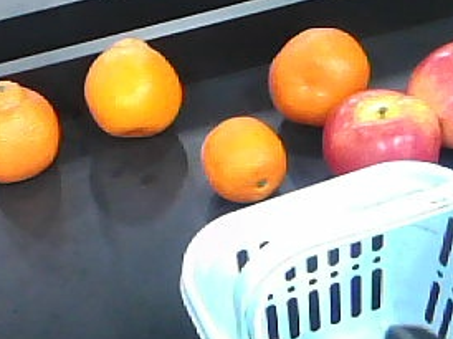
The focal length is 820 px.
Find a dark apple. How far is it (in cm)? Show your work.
Position in the image: (379, 124)
Edge pixels: (323, 135), (439, 120)
Size in the image = √((439 − 323)² + (135 − 120)²) = 117 px
Physical size ≈ 9.2 cm
Distance = focal length × physical size / size in the image = 820 × 9.2 / 117 = 64.5 cm
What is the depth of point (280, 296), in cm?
56.7
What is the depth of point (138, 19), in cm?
91.6
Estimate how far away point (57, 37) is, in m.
0.911
